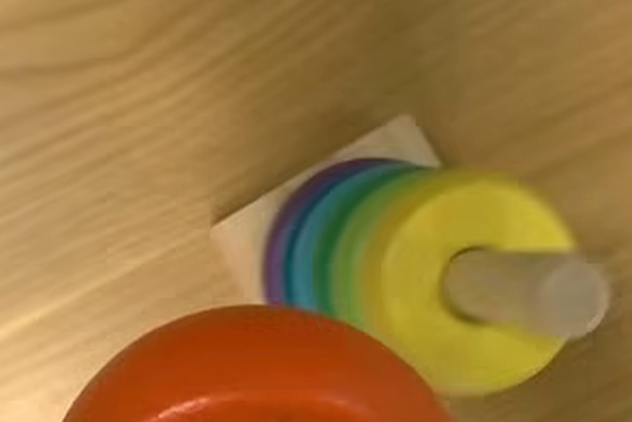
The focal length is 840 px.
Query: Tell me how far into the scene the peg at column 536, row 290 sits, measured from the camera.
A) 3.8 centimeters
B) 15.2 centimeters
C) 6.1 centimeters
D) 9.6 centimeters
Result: B) 15.2 centimeters
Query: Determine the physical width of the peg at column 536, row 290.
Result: 1.5 centimeters.
